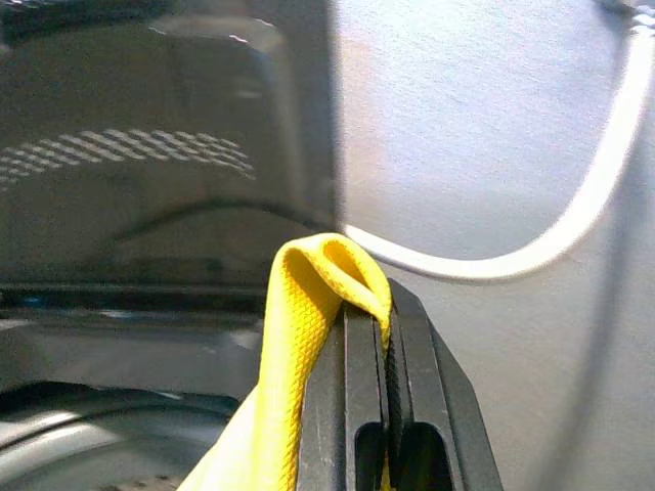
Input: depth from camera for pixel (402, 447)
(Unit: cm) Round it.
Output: 7 centimetres
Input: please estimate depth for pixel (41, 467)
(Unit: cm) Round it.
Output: 44 centimetres
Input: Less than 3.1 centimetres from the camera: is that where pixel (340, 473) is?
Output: no
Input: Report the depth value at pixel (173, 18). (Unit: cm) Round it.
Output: 31 centimetres
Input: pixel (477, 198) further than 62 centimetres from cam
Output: no
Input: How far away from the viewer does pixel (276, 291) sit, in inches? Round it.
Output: 3 inches
